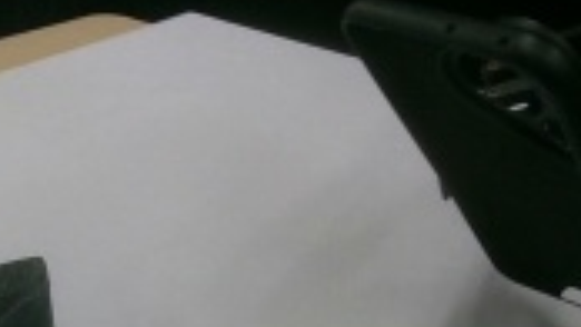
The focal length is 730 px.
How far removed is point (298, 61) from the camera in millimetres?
596

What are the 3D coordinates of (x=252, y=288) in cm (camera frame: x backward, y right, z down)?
(-31.9, -1.7, 5.6)

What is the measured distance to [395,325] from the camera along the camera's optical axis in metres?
0.305

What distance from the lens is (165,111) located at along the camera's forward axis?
18.93 inches

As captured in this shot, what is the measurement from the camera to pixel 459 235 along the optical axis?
380 millimetres

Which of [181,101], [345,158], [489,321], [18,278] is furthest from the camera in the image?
[181,101]

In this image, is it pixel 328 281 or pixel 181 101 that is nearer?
pixel 328 281

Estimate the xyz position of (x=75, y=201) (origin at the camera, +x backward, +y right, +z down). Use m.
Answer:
(-0.369, -0.109, 0.020)

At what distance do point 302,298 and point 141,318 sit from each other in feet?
0.230

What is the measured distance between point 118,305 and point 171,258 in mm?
42

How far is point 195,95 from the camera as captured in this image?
1.684ft

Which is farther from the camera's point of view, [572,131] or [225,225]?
[225,225]

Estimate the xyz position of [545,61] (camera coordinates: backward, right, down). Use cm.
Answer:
(-17.7, 6.1, -2.4)

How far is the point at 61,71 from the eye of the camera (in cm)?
52.3

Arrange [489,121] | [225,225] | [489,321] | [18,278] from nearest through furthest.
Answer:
[18,278] → [489,121] → [489,321] → [225,225]

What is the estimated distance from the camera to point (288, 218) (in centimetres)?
37.7

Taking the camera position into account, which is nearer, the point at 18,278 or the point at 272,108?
the point at 18,278

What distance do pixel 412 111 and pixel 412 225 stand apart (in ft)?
0.521

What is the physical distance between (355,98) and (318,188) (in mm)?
147

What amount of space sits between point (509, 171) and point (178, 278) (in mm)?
157

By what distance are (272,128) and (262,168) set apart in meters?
0.058

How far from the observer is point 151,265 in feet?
1.072

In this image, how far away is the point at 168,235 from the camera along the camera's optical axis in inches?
13.82
